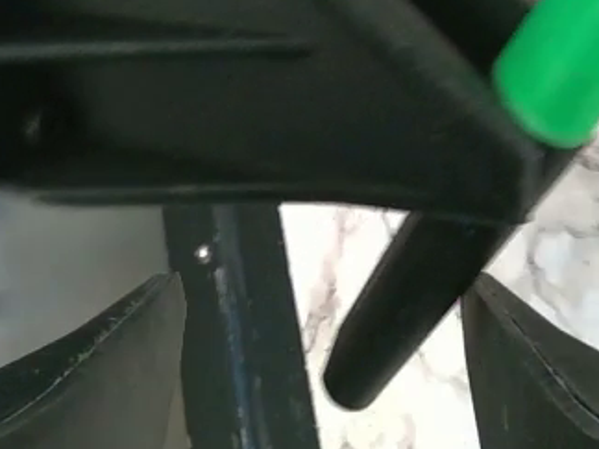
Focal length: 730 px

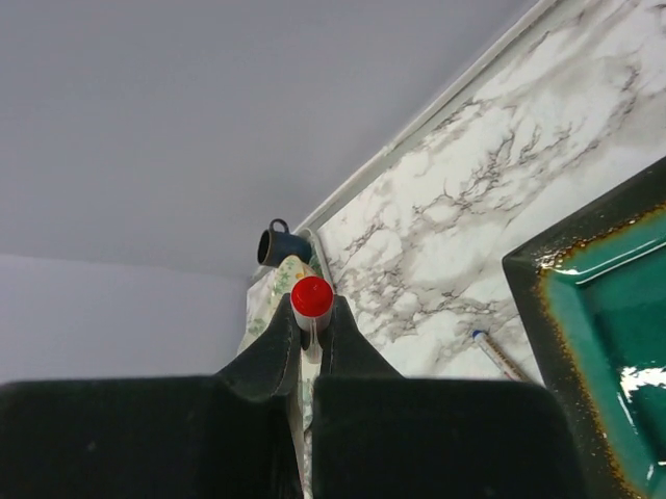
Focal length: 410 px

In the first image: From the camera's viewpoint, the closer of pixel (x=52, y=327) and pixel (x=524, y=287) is pixel (x=524, y=287).
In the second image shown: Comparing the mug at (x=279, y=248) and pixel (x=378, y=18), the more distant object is the mug at (x=279, y=248).
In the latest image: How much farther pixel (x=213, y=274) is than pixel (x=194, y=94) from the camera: 553 millimetres.
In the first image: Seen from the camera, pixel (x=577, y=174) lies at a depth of 270 millimetres.
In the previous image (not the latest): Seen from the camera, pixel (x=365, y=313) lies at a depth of 129 millimetres.
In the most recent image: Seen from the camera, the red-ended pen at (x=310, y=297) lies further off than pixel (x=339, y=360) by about 28 millimetres.
